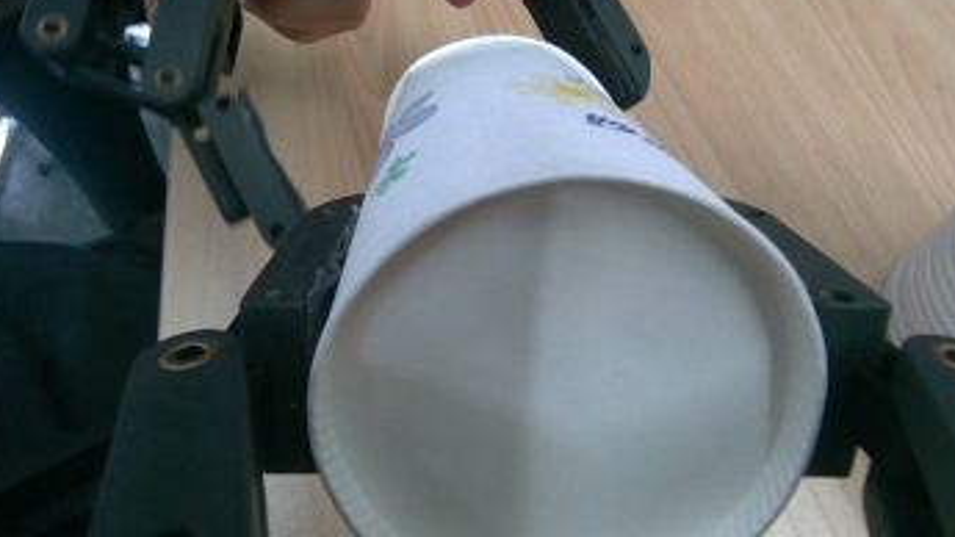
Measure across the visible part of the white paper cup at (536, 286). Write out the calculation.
Physical size ≈ 4.9 cm
Endpoints: (341, 286), (801, 286)
Apparent size = 801 − 341 = 460 px
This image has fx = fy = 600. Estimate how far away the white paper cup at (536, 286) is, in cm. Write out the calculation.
Distance = focal length × physical size / apparent size = 600 × 4.9 / 460 = 6.4 cm
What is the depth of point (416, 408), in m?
0.07
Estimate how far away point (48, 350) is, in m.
0.28
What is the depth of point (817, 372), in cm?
6.7
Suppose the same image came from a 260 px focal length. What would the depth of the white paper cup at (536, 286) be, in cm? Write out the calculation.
Distance = focal length × physical size / apparent size = 260 × 4.9 / 460 = 2.8 cm
